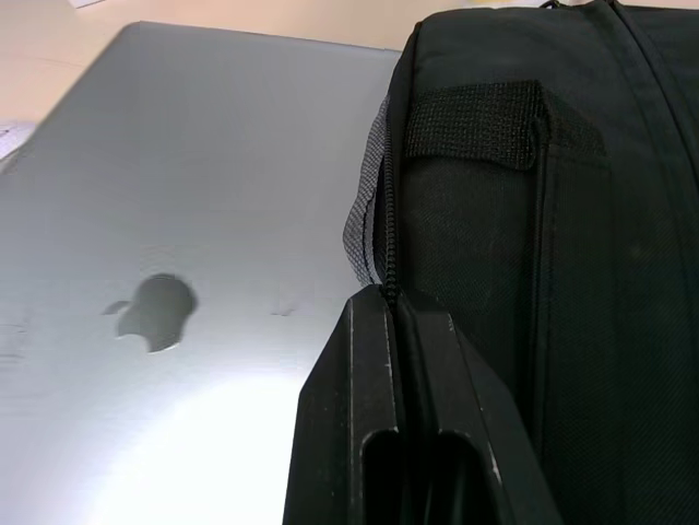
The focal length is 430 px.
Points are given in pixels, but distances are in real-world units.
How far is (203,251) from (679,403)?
0.443 feet

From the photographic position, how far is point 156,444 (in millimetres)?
110

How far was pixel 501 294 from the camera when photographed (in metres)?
0.105

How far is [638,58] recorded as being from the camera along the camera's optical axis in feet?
0.547

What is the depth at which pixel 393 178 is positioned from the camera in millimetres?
100

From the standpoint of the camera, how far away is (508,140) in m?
0.129

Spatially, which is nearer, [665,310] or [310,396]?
[310,396]

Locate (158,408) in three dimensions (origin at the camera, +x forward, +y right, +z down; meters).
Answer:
(0.115, -0.051, 0.040)

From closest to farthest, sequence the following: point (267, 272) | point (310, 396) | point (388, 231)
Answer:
point (310, 396) < point (388, 231) < point (267, 272)

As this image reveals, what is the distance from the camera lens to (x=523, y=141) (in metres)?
0.128

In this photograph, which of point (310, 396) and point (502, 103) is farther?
point (502, 103)

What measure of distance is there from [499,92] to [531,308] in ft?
0.256

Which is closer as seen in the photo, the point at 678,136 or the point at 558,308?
the point at 558,308

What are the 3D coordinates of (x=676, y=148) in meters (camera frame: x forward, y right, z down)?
(0.140, 0.109, -0.038)

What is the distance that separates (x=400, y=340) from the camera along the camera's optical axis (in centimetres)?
7.6

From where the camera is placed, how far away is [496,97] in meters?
0.140

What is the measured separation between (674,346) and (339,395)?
9.1 centimetres

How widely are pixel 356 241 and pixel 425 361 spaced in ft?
0.161

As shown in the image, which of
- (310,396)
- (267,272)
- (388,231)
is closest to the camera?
(310,396)

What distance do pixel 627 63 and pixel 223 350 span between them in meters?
0.183

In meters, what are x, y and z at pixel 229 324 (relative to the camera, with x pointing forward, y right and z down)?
(0.125, -0.035, 0.018)

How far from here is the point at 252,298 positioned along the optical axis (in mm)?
128
